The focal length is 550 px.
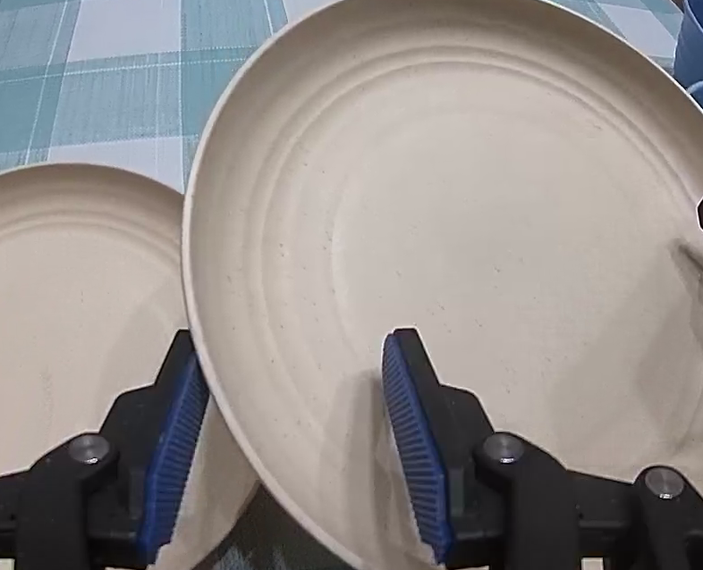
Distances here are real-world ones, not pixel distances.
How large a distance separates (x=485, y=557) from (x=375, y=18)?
159 mm

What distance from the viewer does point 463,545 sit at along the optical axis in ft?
0.232

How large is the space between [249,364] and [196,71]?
0.797ft

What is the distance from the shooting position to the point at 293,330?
13.8 centimetres

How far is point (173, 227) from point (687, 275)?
0.210 meters

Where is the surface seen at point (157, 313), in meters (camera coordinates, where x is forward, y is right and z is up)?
(0.224, -0.082, -0.014)

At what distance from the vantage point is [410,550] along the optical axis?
0.112 m

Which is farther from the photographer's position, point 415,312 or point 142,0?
point 142,0

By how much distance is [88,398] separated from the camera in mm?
204

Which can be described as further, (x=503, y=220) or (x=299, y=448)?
(x=503, y=220)

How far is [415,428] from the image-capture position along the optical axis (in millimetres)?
96

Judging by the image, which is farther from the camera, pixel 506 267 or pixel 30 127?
pixel 30 127

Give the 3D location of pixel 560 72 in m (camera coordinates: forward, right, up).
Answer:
(0.184, 0.080, 0.076)

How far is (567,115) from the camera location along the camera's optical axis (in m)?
0.182

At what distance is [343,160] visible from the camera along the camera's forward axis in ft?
0.529

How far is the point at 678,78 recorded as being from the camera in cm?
33.5

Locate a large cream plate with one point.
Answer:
[481, 233]
